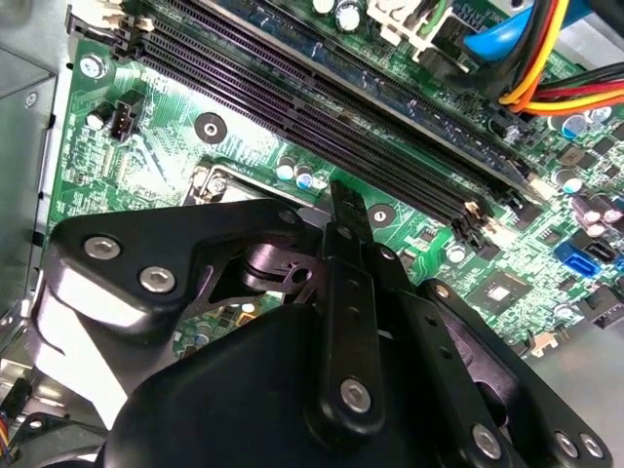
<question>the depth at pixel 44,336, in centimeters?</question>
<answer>7.4 cm</answer>
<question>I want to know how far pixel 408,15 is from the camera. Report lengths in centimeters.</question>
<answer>9.4 cm</answer>
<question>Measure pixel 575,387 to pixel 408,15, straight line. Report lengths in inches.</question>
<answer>7.9 in</answer>
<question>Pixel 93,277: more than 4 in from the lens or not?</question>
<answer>no</answer>
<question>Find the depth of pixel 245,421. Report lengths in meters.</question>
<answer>0.059 m</answer>
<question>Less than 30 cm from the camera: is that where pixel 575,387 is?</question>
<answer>yes</answer>
